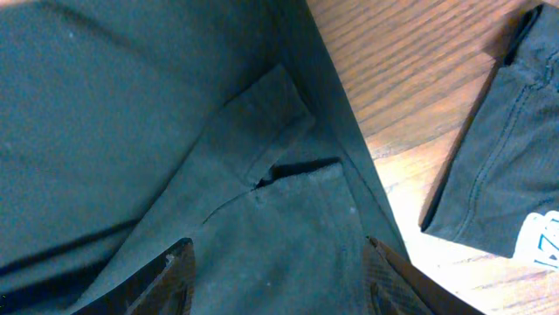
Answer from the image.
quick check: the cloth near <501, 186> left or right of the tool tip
Right.
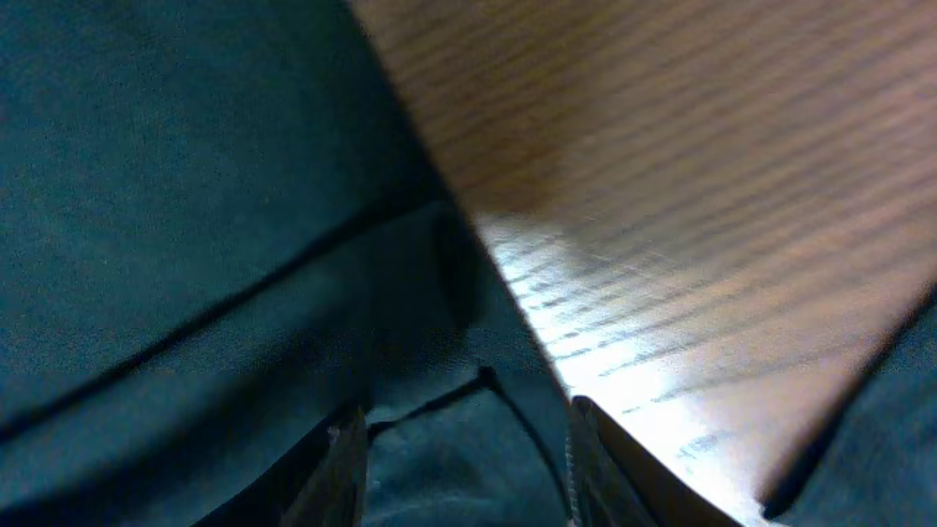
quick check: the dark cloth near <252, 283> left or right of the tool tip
Left.
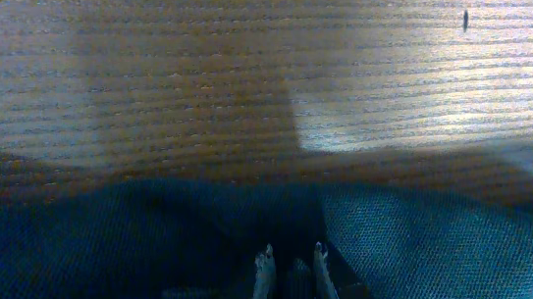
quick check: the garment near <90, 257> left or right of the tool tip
Left.
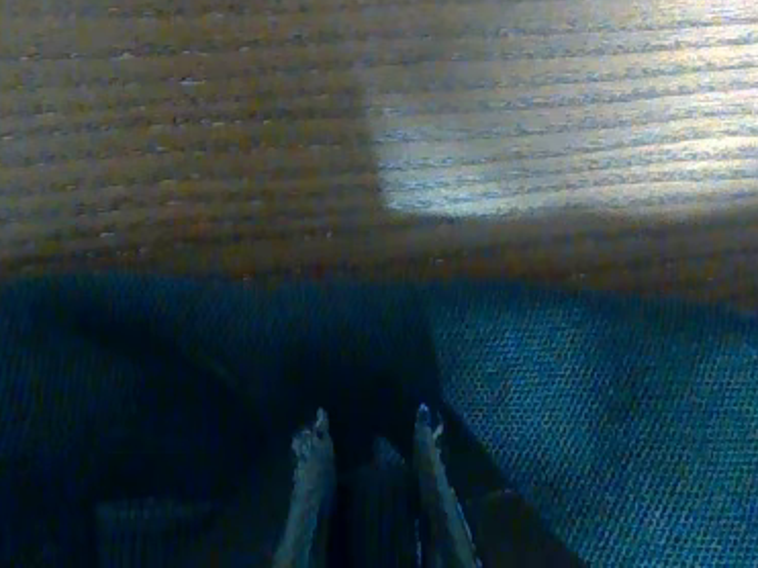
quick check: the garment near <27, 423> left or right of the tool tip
Left.
